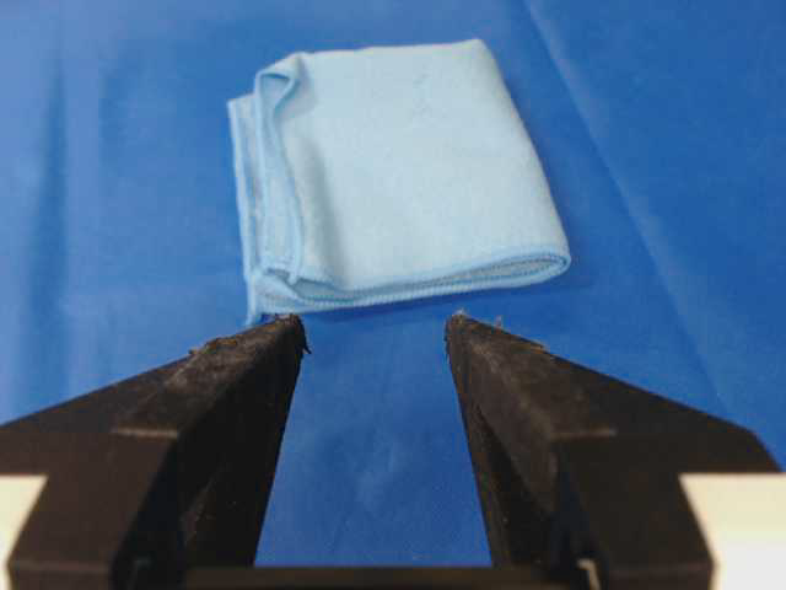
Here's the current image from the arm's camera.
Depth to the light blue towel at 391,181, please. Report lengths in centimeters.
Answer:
approx. 38.5 centimeters
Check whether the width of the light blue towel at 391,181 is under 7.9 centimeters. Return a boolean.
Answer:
false
